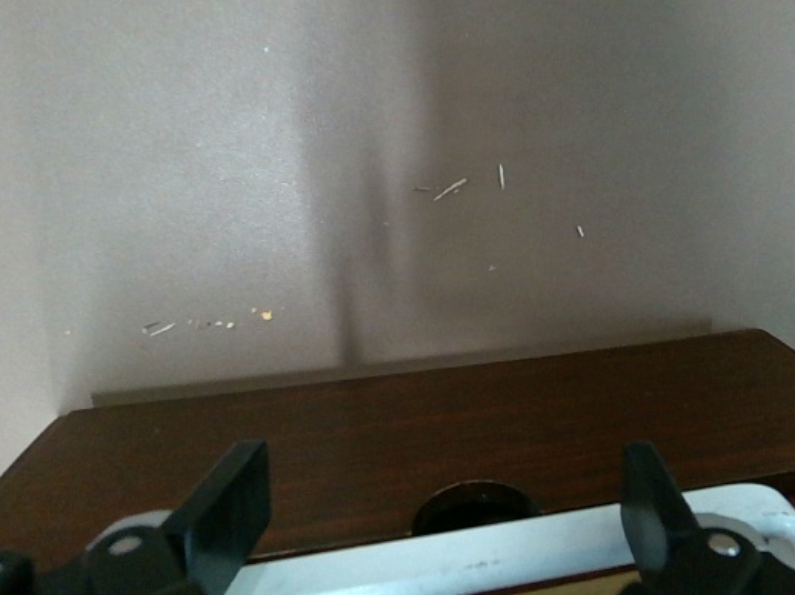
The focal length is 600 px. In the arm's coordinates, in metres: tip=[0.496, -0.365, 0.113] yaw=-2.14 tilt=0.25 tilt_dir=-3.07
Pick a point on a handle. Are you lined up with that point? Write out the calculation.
Handle: at (492, 557)
Spot straight below the gripper: (444, 457)
Gap right in the image ≈ 0.007 m
Gap up in the image ≈ -0.002 m
Image right, in the arm's axes = (cos(yaw), sin(yaw)) = (cos(-2.14), sin(-2.14)) = (-0.539, -0.842)
Image up, in the arm's axes = (-sin(yaw), cos(yaw)) = (0.842, -0.539)
Move = gap right × image right + gap up × image up = 0.007 × (-0.539, -0.842) + (-0.002) × (0.842, -0.539) = (-0.005, -0.005) m
Goal = tip + move = (0.496, -0.365) + (-0.005, -0.005) = (0.491, -0.370) m
Length of the move = √((-0.005)² + (-0.005)²) = 0.007 m
Lined up (within 0.02 m)? 0.007 < 0.02, so yes
